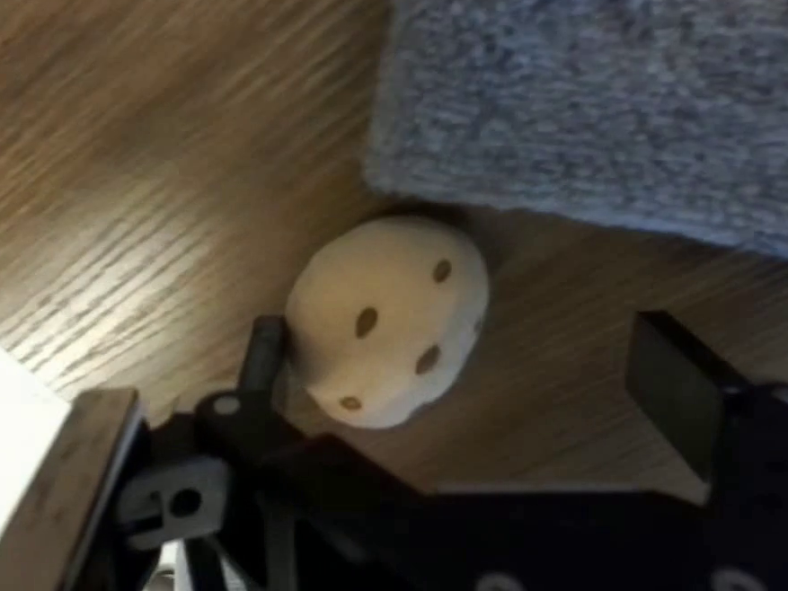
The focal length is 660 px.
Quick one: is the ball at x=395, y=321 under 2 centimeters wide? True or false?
false
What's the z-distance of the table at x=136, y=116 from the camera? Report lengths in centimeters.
15.5
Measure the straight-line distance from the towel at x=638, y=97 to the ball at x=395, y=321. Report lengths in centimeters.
6.5
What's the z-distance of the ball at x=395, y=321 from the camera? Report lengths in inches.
5.6
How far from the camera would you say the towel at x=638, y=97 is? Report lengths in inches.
4.9
